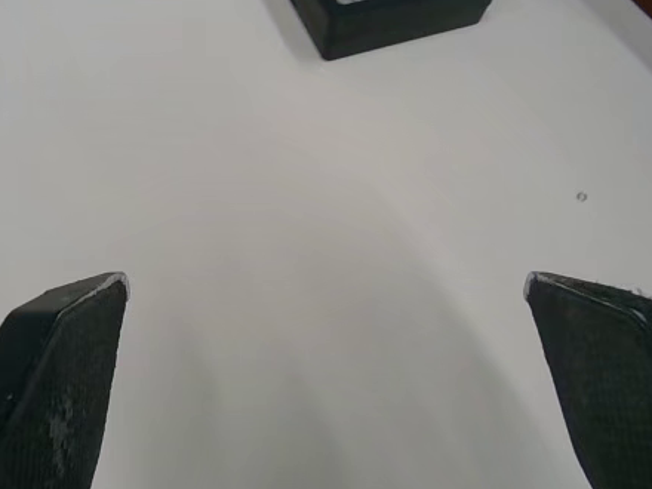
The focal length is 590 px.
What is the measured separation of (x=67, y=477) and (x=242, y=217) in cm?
11.1

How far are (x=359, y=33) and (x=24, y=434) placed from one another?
17.6 centimetres

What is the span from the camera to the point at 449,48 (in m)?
0.220

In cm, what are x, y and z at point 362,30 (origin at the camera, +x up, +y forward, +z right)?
(7.4, 20.2, 1.2)

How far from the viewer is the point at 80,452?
7.5 cm

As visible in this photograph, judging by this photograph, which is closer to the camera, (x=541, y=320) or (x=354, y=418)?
(x=541, y=320)

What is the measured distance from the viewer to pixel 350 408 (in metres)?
0.150

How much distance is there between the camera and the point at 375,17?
0.655ft

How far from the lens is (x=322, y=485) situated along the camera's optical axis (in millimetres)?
138

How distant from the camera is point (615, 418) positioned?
0.080m

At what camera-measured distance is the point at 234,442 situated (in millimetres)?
140

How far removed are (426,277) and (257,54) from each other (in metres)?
0.101

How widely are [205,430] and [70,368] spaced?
0.241 ft

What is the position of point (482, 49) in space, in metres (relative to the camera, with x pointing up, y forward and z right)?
(0.073, 0.221, 0.058)

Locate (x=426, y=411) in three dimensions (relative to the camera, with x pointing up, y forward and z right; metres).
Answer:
(-0.041, 0.148, 0.024)

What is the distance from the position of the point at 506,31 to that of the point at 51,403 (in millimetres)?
214

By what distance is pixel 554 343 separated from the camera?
0.315ft

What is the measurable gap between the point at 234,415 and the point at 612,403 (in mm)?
90

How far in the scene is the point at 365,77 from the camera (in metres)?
0.209
